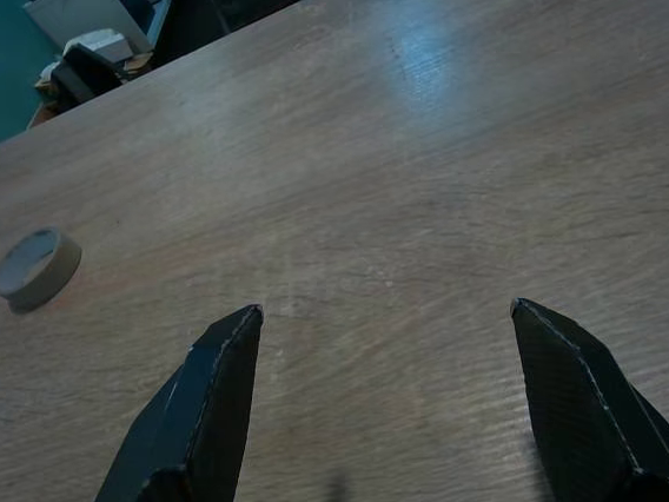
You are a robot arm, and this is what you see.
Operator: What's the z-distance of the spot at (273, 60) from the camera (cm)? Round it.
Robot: It's about 36 cm away.
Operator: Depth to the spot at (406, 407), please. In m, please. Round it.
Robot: 0.17 m.
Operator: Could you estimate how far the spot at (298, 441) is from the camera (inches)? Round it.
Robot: It's roughly 7 in from the lens.
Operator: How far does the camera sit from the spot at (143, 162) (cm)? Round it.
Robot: It's 34 cm away.
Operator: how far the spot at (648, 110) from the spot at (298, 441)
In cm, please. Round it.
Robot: Approximately 20 cm.
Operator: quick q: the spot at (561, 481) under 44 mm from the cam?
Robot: No
